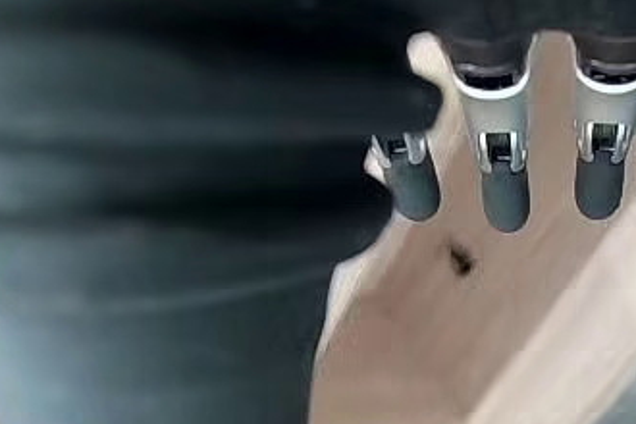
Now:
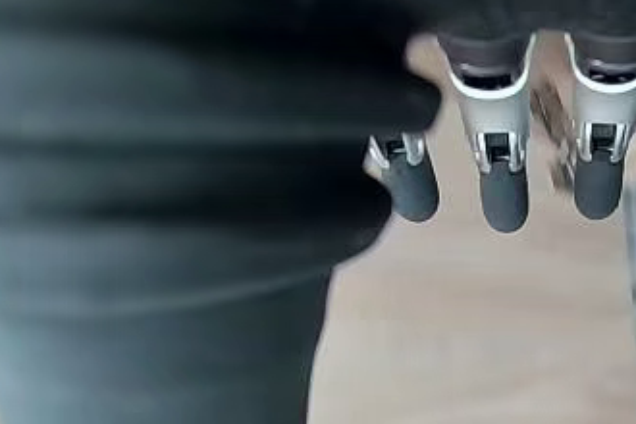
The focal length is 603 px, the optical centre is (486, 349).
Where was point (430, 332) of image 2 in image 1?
out of view
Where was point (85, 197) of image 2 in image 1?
on the gripper
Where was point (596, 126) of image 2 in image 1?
on the gripper
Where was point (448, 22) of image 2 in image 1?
on the gripper
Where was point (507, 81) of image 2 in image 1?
on the gripper
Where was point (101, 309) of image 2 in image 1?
on the gripper
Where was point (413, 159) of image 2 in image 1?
on the gripper
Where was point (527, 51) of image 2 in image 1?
on the gripper
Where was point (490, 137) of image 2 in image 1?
on the gripper
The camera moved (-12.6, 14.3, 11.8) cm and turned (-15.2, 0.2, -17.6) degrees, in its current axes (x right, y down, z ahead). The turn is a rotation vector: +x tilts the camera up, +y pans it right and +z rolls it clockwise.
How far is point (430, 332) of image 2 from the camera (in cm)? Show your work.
Same point in image 1: out of view, so can't triangulate
Estimated depth ≈ 38.8 cm
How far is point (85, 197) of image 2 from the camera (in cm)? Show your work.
Same point in image 1: it moves with the camera, so can't triangulate
Estimated depth ≈ 4.1 cm
